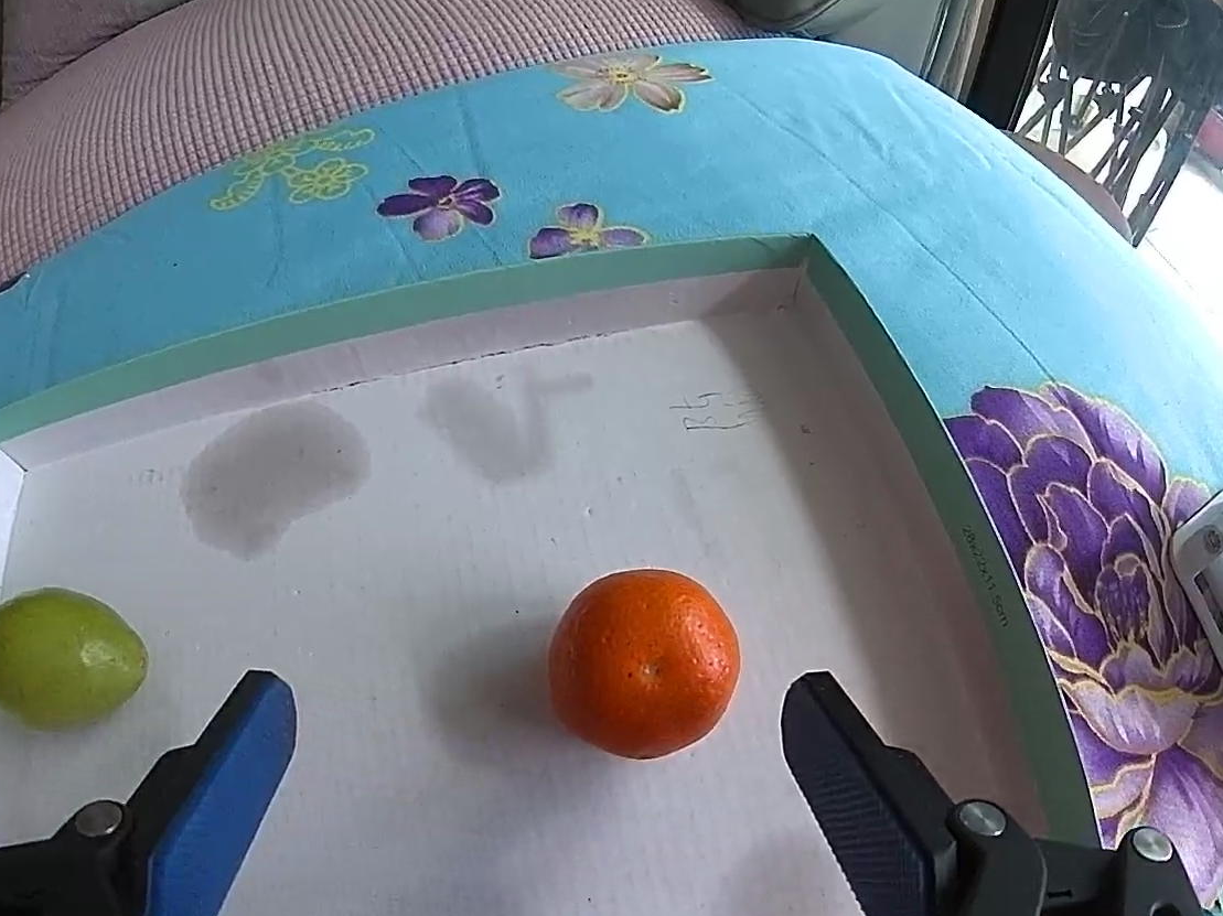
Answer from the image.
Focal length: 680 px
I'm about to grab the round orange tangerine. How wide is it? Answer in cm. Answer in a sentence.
To fit around the round orange tangerine, the fingers should spread 3.9 centimetres.
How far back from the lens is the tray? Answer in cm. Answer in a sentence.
The estimated depth of the tray from the camera is 19.1 centimetres.
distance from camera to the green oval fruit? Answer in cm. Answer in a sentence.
The green oval fruit appears at a camera distance of 13.2 centimetres.
